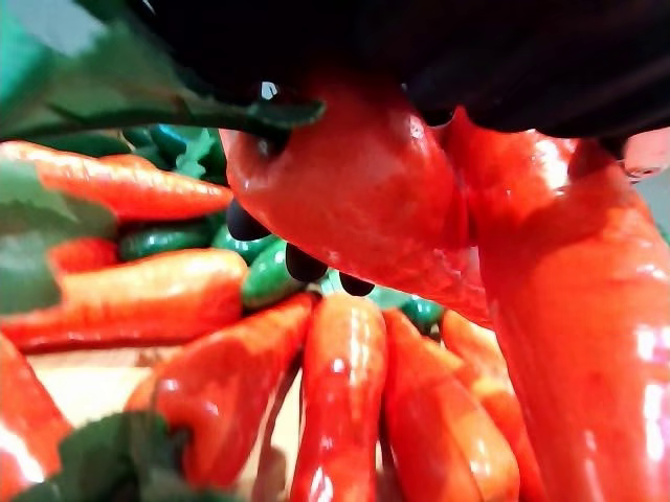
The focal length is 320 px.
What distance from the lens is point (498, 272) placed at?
3.23 inches

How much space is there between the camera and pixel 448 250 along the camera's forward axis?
92 millimetres

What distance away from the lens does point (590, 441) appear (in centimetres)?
6.4

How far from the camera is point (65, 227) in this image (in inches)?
6.25

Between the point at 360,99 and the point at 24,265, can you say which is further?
the point at 24,265

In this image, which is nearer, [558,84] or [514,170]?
[558,84]

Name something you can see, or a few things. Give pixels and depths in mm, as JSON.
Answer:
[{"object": "carrot", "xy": [361, 204], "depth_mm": 70}]

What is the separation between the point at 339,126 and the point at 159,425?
0.315ft

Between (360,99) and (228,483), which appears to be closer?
(360,99)

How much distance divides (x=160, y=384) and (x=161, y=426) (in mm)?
12

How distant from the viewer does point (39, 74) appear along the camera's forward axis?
1.74 inches

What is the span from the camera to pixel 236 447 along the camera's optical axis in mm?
101

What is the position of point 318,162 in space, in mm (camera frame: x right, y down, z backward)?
(-5, -21, -67)

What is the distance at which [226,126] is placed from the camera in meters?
0.061

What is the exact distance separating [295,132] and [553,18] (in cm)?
4.5

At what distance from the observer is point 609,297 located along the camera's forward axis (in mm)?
67

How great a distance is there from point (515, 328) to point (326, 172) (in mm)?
58

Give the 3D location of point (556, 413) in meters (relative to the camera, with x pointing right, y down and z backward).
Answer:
(0.047, 0.034, -0.070)
